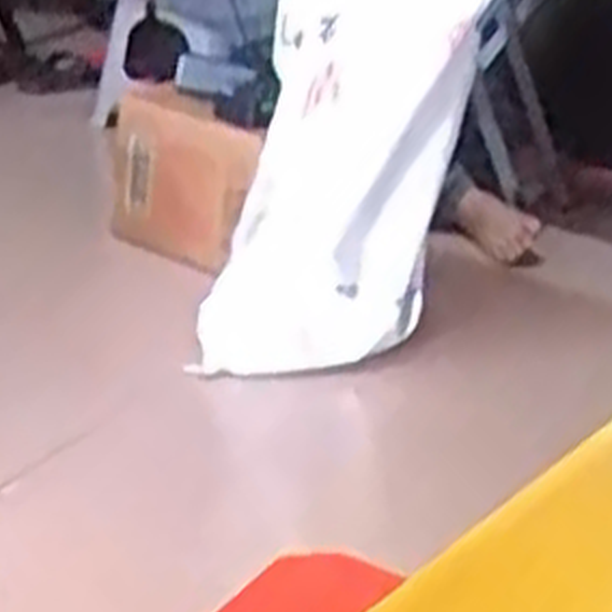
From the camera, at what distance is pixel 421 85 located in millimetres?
1703

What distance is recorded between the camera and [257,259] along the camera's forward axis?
1877 millimetres

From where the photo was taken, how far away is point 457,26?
5.500 feet

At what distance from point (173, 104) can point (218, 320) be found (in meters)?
0.399

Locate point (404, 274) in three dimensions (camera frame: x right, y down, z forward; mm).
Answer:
(121, -38, 1773)

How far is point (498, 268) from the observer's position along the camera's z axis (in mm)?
2138

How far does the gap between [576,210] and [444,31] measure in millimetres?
590

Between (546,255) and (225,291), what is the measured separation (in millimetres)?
506

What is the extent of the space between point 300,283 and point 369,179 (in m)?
0.162

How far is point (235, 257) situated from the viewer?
1.916 m

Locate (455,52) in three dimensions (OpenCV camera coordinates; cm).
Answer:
(17.5, -29.5, 169.8)

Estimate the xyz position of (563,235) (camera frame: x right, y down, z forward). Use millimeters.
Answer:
(374, -101, 2098)

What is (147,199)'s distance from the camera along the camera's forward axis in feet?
6.837

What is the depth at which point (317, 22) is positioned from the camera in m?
1.754

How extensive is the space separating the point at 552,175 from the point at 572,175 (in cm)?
3.7

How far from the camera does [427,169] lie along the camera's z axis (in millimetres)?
1773

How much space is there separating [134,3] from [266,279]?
2.799ft

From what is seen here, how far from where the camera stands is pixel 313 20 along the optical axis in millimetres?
1758
